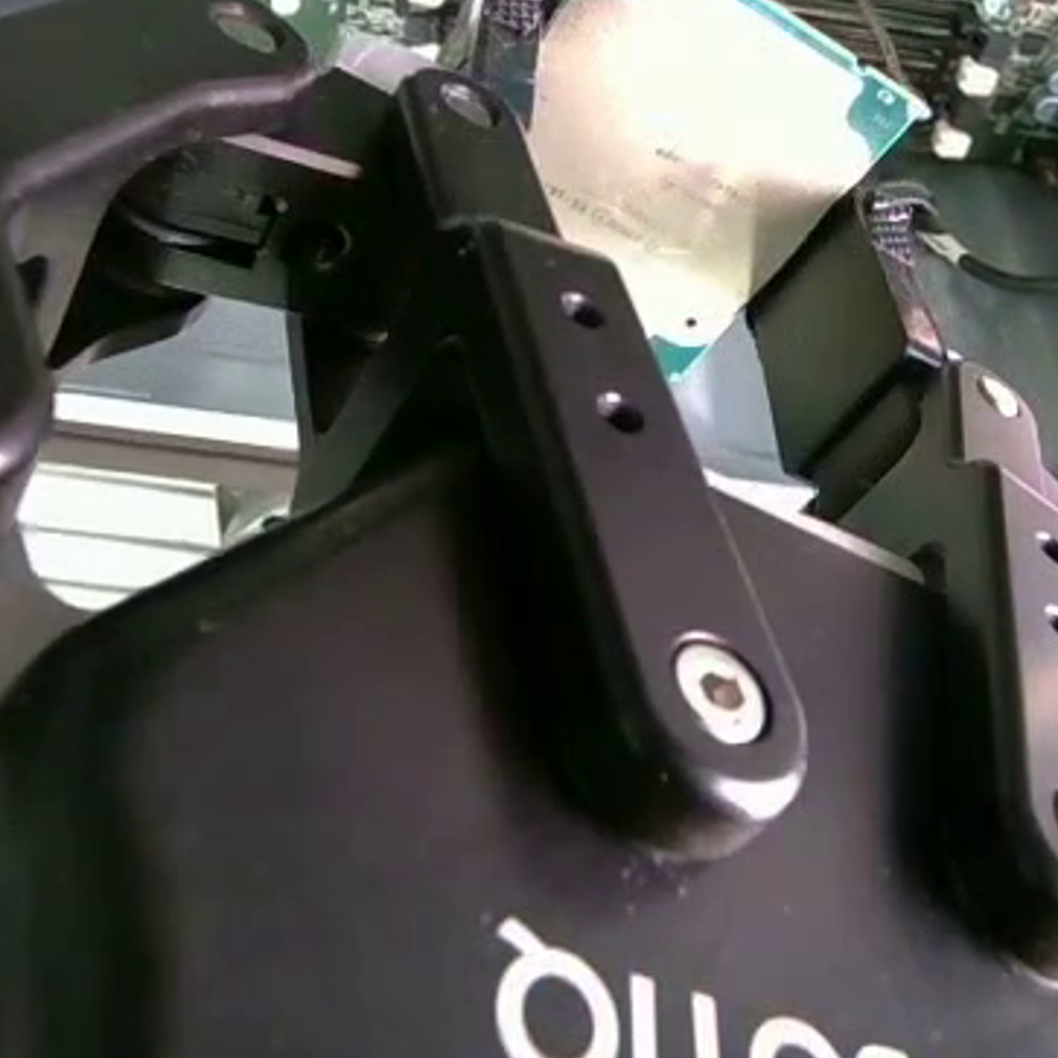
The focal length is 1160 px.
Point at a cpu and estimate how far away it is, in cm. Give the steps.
Location: (700, 132)
Edges: (548, 5), (801, 242)
Size in pixels = √((801 − 548)² + (242 − 5)²) = 347 px
Physical size ≈ 4.6 cm
Distance from the camera = focal length × physical size / size in pixels = 1160 × 4.6 / 347 = 15.4 cm
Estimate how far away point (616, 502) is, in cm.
7.6
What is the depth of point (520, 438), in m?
0.08
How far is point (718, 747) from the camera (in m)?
0.06
